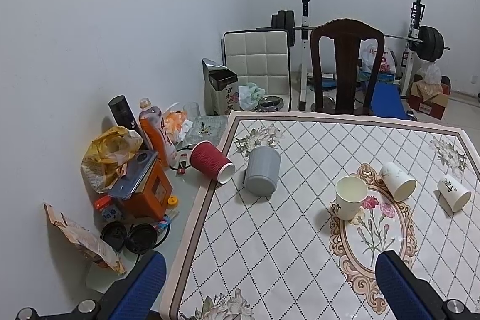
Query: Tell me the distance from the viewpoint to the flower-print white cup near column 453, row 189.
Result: Around 20.9 inches
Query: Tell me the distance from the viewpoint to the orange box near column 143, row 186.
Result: Around 20.8 inches
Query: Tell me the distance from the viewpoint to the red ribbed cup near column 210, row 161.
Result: Around 25.1 inches
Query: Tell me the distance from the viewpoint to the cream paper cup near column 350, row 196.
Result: Around 20.3 inches
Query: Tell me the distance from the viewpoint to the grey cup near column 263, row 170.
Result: Around 23.3 inches
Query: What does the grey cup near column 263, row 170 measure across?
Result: Around 3.1 inches
